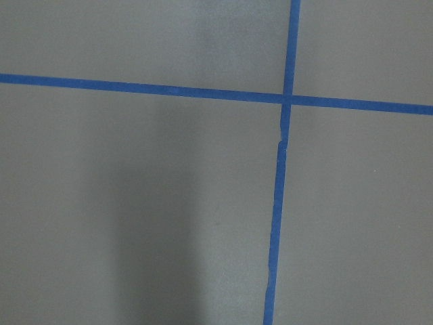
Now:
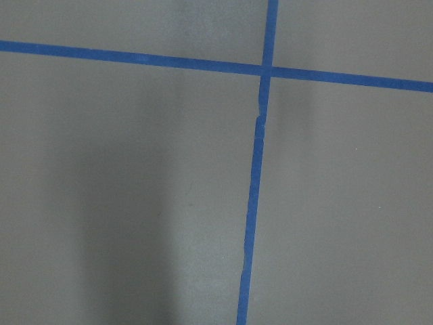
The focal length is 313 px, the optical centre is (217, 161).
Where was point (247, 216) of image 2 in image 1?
[271, 234]
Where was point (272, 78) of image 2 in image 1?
[292, 105]
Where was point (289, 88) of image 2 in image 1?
[309, 114]
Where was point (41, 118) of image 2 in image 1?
[83, 145]
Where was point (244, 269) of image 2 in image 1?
[269, 285]
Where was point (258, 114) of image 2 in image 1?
[280, 139]
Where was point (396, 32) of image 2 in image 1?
[410, 60]
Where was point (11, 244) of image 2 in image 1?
[54, 259]
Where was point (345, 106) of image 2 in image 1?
[362, 131]
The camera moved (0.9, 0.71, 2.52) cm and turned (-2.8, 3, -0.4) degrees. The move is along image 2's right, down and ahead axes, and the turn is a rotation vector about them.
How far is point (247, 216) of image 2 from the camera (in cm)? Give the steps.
Same point in image 1: (271, 234)
Lens distortion: small
Corrected for the turn = (271, 234) rotated by (2.8, -3, 0.4) degrees = (253, 218)
Disparity in x = 253 - 247 = 6 px, too small to triangulate
Depth by eye ≈ 32.0 cm
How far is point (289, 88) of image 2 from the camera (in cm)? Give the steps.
Same point in image 1: (309, 114)
Lens distortion: small
Corrected for the turn = (309, 114) rotated by (2.8, -3, 0.4) degrees = (293, 100)
Disparity in y = 100 - 88 = 12 px
Pixels from centre = 100 - 161 = -61 px
Depth = (focal length * move down - pixels from centre * move ahead) / disparity = (313 * 0.71 - (-61) * 2.52) / 12 = (222.23 - (-153.72)) / 12 = 375.95 / 12 = 31.3 cm
